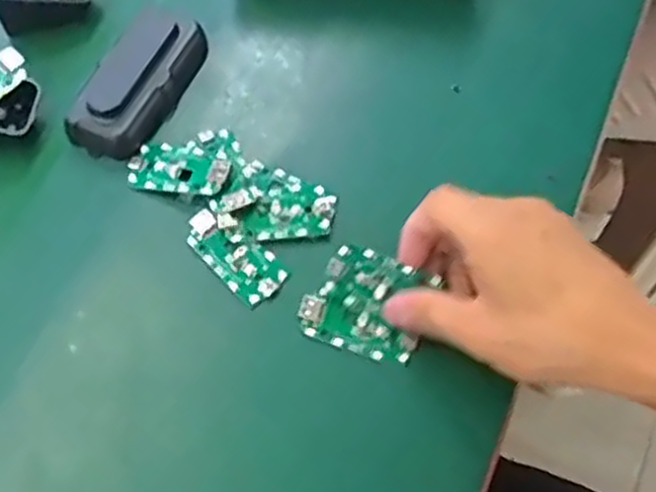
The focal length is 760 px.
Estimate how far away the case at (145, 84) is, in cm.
46.7
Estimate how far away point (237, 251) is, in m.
0.43
